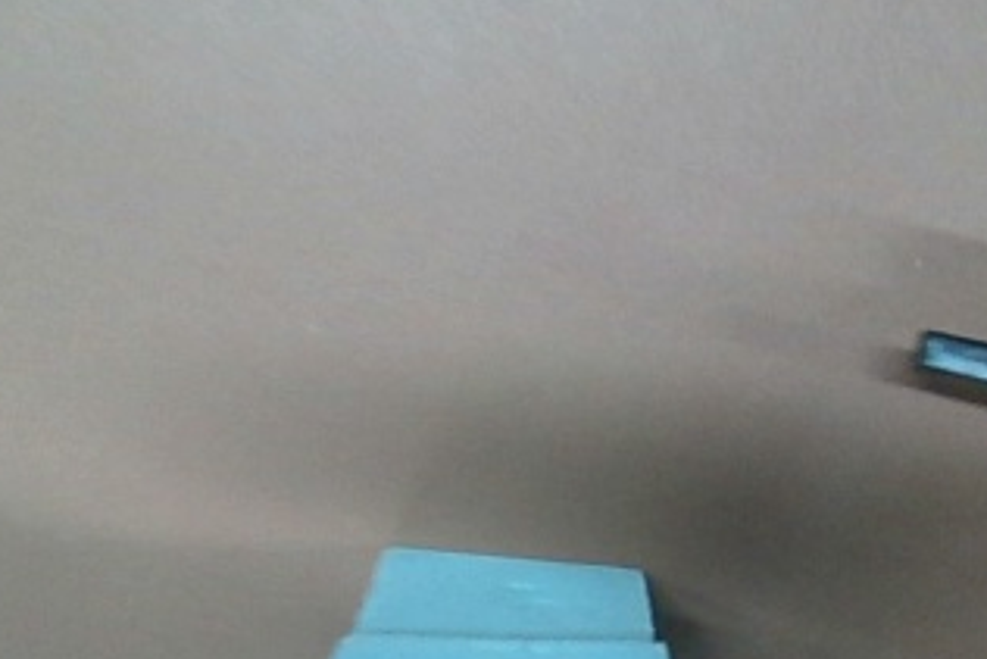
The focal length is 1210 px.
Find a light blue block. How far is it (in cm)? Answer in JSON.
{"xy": [457, 594], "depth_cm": 26.9}
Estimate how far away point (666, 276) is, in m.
0.274
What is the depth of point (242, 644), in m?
0.303
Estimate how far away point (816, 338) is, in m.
0.277
